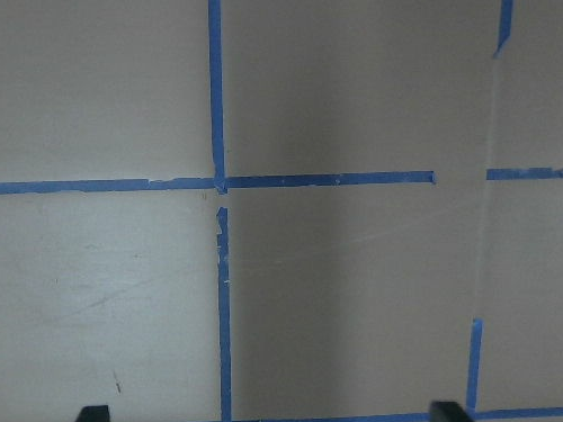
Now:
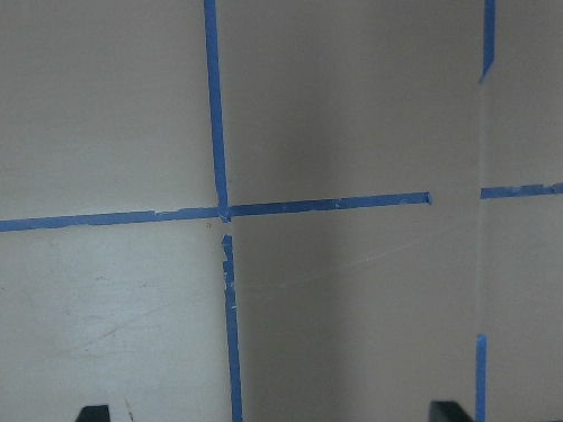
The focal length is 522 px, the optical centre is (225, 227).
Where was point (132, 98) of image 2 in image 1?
[128, 59]
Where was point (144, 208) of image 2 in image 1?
[138, 176]
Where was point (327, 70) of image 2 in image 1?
[334, 37]
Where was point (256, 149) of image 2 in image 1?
[256, 118]
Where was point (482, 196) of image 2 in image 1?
[488, 177]
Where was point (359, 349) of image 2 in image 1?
[353, 328]
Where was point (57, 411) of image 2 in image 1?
[44, 379]
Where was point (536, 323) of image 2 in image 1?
[534, 309]
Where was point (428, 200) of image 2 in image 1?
[432, 180]
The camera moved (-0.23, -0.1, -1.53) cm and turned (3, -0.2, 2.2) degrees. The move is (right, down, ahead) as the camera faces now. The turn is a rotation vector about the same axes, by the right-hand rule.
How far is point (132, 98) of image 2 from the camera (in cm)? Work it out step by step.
Same point in image 1: (128, 59)
Lens distortion: small
With the camera's turn undone = (128, 59) rotated by (-3, 0.2, -2.2) degrees = (126, 93)
Parallax in x = 126 − 132 = -6 px, too small to triangulate
Depth ≈ 45.7 cm
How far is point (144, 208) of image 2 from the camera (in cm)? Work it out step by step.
Same point in image 1: (138, 176)
Lens distortion: small
With the camera's turn undone = (138, 176) rotated by (-3, 0.2, -2.2) degrees = (139, 207)
Parallax in x = 139 − 144 = -5 px, too small to triangulate
Depth ≈ 47.3 cm
